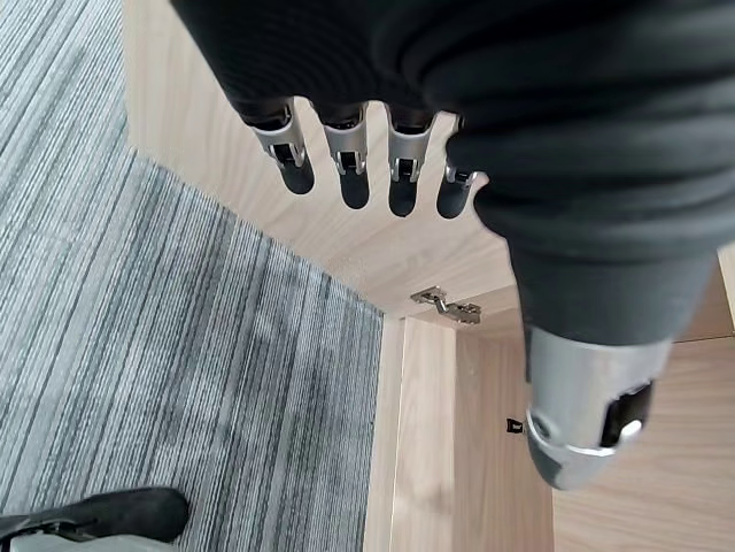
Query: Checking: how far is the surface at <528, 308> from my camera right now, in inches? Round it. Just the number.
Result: 3
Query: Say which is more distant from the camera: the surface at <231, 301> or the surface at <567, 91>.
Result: surface at <231, 301>
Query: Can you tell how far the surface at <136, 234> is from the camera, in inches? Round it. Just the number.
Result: 17
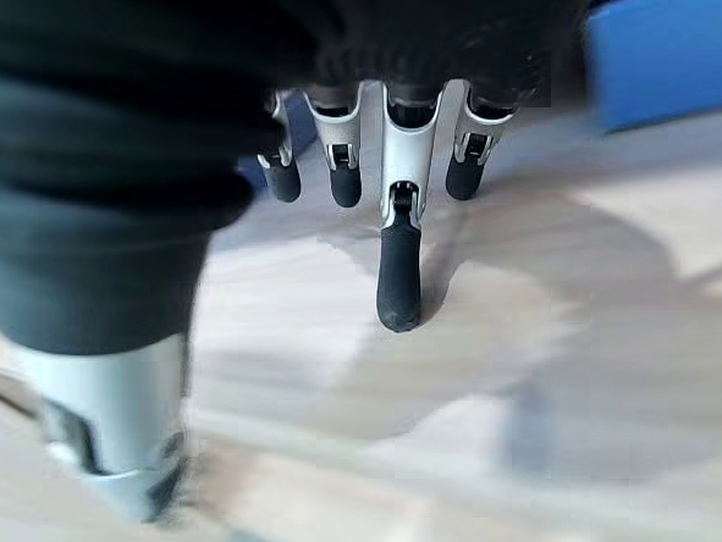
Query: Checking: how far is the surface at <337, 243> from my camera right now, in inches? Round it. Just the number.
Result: 8
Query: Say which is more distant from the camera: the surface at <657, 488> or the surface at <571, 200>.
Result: surface at <571, 200>
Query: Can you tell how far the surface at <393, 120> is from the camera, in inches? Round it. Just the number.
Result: 5
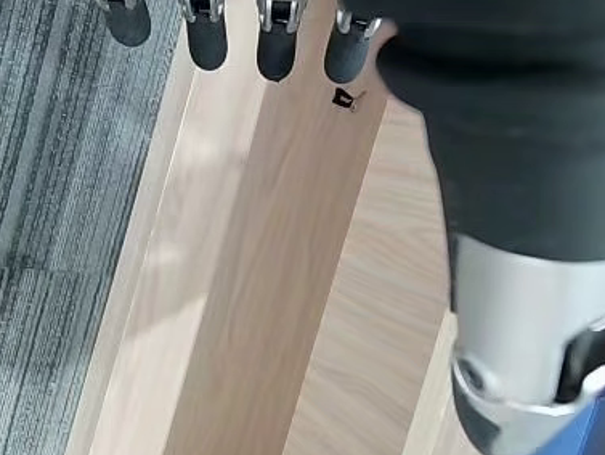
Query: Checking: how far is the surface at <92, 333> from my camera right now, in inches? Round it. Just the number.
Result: 24
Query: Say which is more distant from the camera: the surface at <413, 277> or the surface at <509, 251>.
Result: surface at <413, 277>
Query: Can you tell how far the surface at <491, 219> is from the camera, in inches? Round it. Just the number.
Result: 3
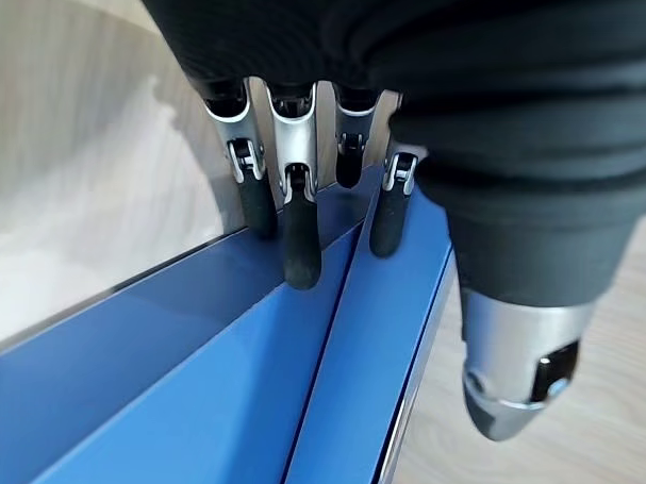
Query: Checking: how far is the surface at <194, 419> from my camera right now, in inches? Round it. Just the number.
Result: 4
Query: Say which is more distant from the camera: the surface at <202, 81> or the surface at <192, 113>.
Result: surface at <192, 113>
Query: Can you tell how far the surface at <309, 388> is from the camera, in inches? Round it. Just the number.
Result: 7
